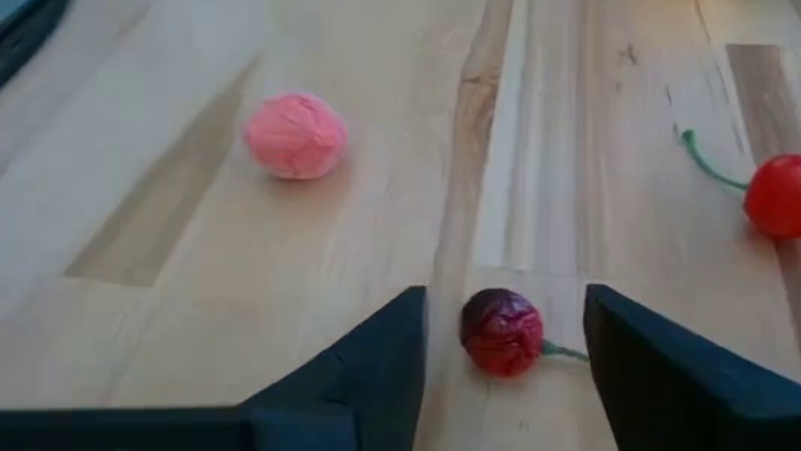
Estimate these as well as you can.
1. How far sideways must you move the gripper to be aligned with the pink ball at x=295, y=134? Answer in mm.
62 mm to the left.
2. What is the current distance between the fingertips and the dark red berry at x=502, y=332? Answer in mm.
10 mm.
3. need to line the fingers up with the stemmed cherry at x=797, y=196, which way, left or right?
Right.
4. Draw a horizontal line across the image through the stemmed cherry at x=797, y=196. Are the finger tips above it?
No.
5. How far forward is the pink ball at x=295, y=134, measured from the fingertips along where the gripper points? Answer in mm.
52 mm.
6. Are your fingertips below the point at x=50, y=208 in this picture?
Yes.
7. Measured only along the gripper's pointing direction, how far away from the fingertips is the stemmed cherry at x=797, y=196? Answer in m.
0.027 m.
